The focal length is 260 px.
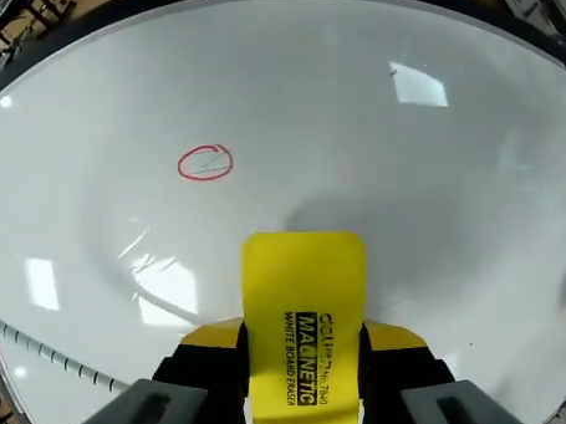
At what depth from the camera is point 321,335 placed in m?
0.087

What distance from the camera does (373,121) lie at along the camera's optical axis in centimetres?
15.9

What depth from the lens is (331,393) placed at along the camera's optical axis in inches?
3.28

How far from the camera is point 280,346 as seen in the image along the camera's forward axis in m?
0.087

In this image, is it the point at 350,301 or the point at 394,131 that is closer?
the point at 350,301

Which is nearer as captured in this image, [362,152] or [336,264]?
[336,264]

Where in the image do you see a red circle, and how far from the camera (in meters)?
(205,163), 0.158 meters

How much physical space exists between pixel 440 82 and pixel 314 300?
189 mm

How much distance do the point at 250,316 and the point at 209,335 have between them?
1.7 centimetres

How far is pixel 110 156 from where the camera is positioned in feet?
0.522

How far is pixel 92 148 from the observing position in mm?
159

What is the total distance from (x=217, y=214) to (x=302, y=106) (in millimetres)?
87

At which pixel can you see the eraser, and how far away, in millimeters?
(304, 335), 87 millimeters

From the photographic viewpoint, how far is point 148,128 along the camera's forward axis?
6.28 inches

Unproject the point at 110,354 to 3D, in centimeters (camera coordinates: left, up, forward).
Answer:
(14.1, -11.3, 15.3)

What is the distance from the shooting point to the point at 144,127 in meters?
0.160

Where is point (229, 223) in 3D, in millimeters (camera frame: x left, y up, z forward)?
(32, -7, 157)

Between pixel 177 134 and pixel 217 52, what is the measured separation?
0.068 m
